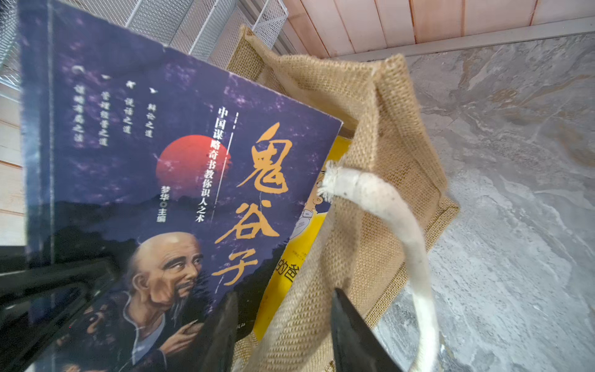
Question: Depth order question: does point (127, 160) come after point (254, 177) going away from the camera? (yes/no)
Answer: no

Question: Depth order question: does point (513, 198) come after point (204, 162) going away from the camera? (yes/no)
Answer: yes

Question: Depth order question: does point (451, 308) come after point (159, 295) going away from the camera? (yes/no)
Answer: yes

